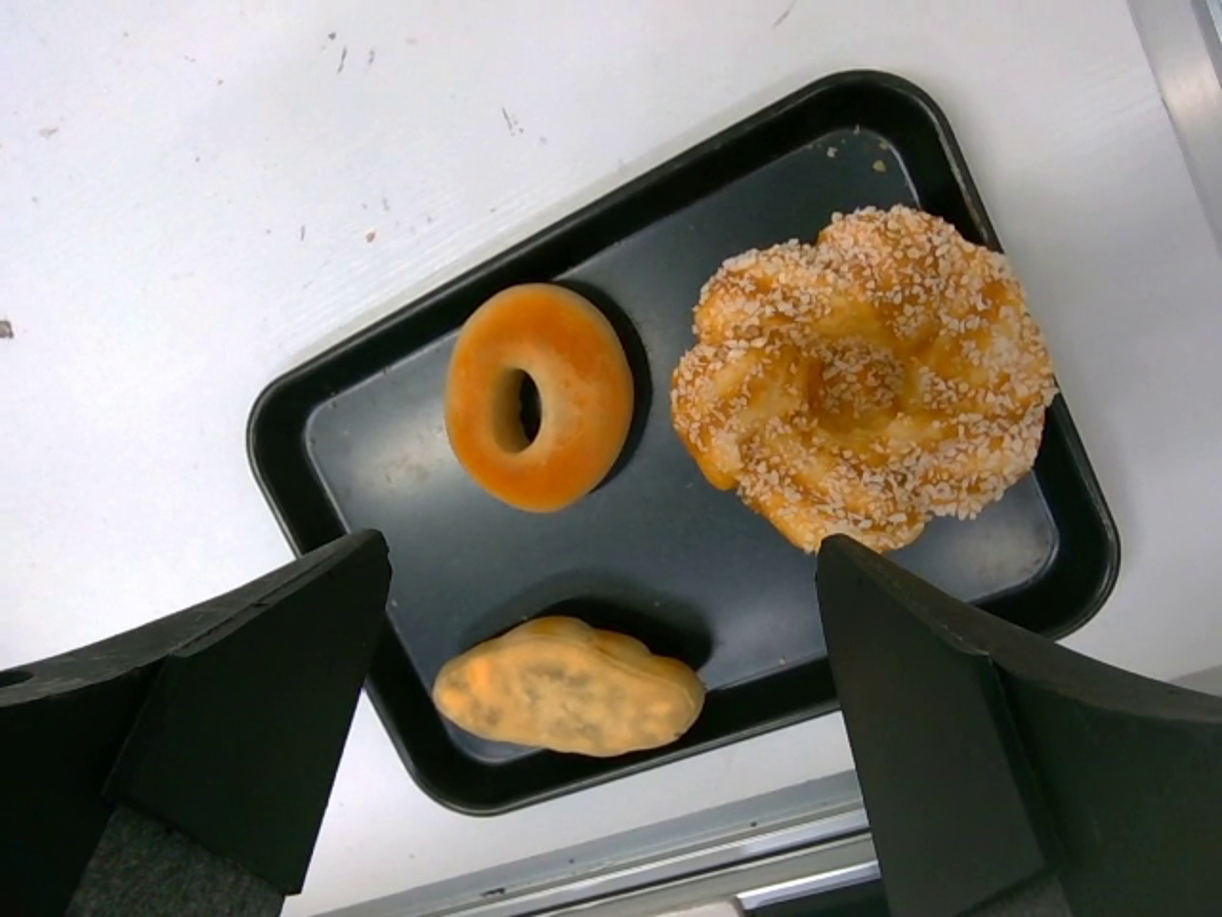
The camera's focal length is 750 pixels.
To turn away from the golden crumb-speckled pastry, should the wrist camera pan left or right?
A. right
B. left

B

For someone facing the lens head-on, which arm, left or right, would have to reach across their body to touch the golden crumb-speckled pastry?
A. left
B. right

B

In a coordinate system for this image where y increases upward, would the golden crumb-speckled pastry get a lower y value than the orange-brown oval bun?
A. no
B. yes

A

